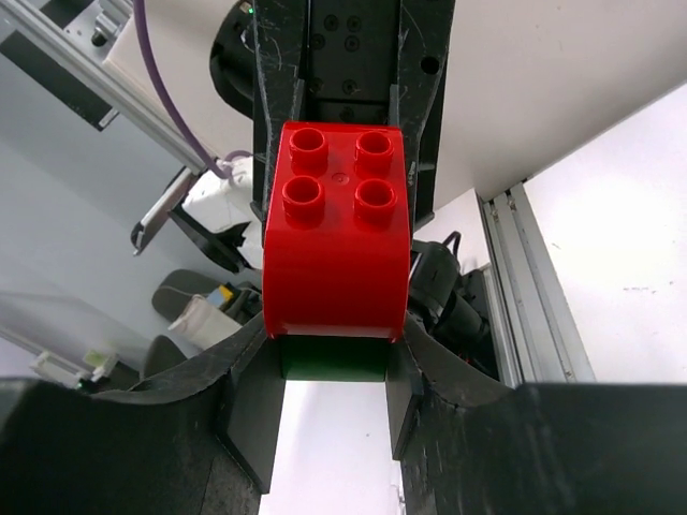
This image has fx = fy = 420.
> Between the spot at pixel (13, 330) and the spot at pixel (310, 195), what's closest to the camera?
the spot at pixel (310, 195)
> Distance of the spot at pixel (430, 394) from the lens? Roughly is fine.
about 68 millimetres
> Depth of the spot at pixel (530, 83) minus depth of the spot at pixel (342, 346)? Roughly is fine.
about 485 millimetres
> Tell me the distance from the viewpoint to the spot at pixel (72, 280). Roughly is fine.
about 2381 millimetres
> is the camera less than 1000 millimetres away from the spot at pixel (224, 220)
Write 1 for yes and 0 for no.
1
